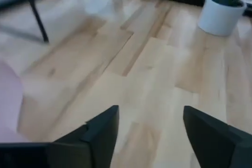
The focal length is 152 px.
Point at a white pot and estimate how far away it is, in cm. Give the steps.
Position in the image: (220, 17)
Edge pixels: (200, 16), (237, 19)
Size in the image = √((237 - 200)² + (19 - 16)²) = 37 px
True size ≈ 9.4 cm
Distance from the camera = focal length × true size / size in the image = 152 × 9.4 / 37 = 38.6 cm
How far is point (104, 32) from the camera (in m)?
0.379
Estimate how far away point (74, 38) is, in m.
0.353
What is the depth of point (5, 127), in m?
0.198
